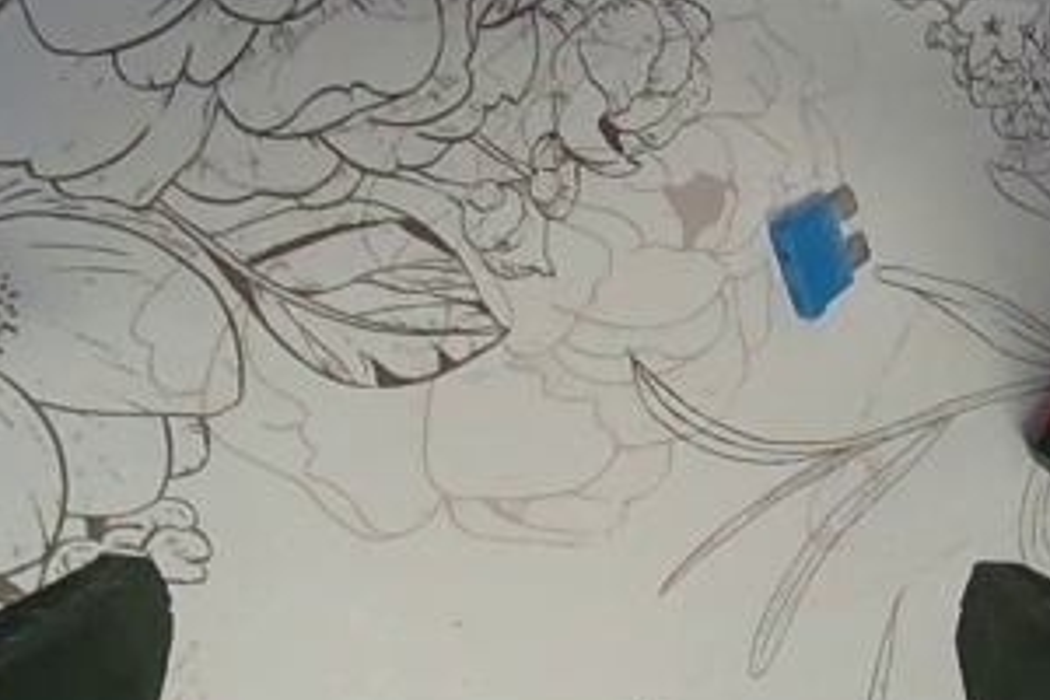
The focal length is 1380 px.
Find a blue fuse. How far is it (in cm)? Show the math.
Location: (820, 260)
Opposite edges: (806, 197), (838, 294)
Apparent size = sqrt((838 - 806)**2 + (294 - 197)**2) = 102 px
True size ~ 1.9 cm
Depth = focal length * true size / apparent size = 1380 * 1.9 / 102 = 25.7 cm
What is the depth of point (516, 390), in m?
0.225
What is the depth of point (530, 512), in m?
0.234
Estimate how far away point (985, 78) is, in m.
0.259
